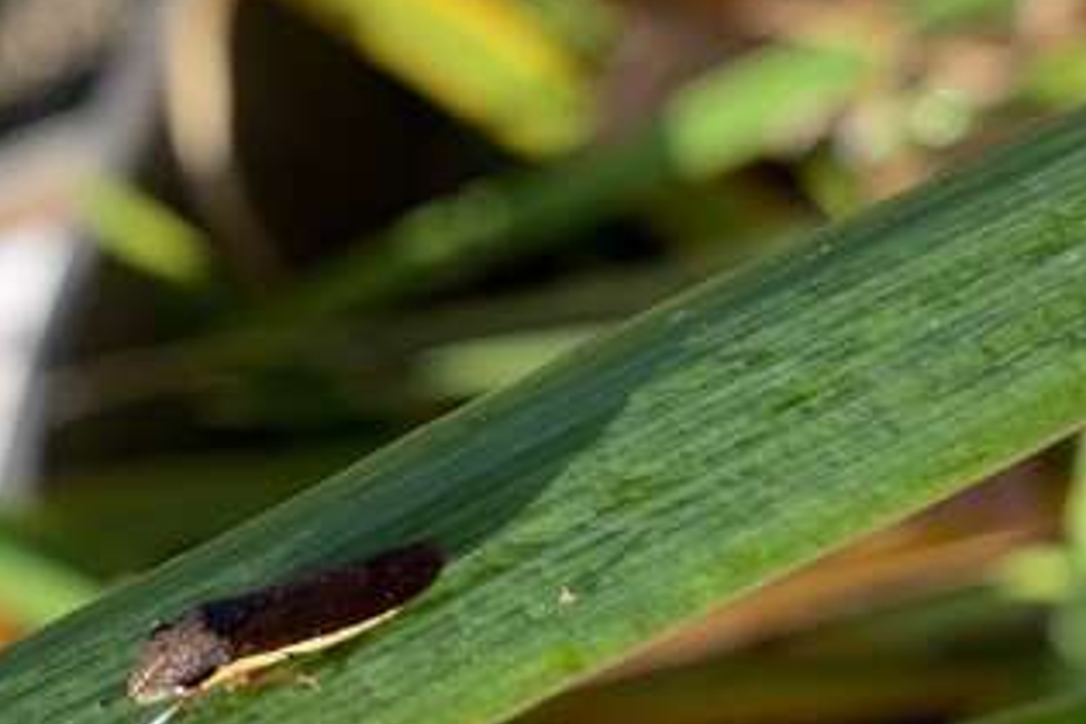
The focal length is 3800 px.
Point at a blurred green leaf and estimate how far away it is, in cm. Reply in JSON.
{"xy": [584, 184], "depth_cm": 15.3}
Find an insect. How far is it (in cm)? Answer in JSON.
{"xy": [274, 625], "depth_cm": 10.0}
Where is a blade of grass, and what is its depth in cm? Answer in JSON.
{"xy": [149, 236], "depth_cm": 16.2}
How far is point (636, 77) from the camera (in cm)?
16.2
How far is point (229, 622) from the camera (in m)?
0.099
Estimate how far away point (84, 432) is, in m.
0.160
